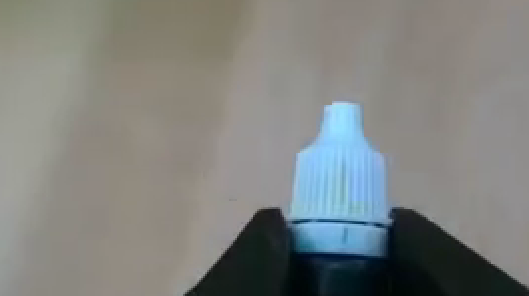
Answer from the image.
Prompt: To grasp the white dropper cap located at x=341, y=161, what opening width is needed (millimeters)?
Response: Approximately 14 millimeters

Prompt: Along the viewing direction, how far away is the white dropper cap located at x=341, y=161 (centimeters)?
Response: Approximately 9.9 centimeters

